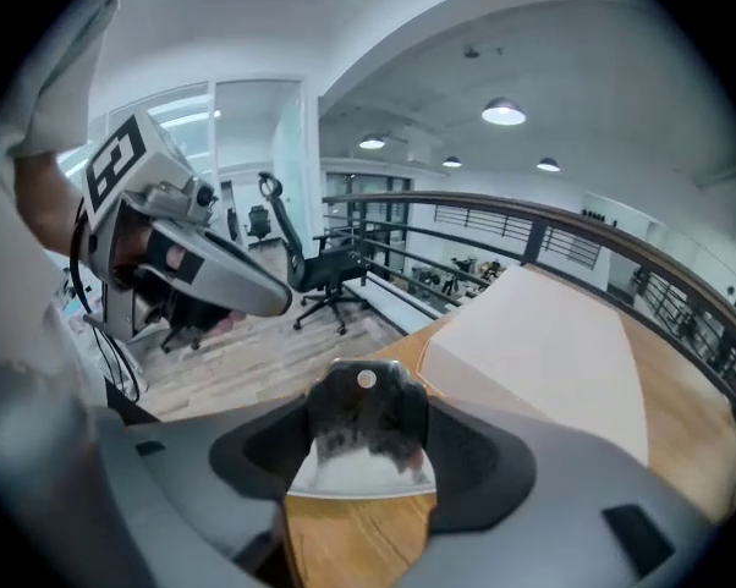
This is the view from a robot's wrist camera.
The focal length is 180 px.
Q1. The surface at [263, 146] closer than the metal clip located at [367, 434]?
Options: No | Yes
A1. No

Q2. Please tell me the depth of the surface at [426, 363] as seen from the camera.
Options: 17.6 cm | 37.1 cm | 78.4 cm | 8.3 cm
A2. 17.6 cm

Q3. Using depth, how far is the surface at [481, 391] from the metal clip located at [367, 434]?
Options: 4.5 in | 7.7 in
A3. 4.5 in

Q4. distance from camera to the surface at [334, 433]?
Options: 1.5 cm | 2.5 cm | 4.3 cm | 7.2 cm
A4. 7.2 cm

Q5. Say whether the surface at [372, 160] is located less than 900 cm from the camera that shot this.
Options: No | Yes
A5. Yes

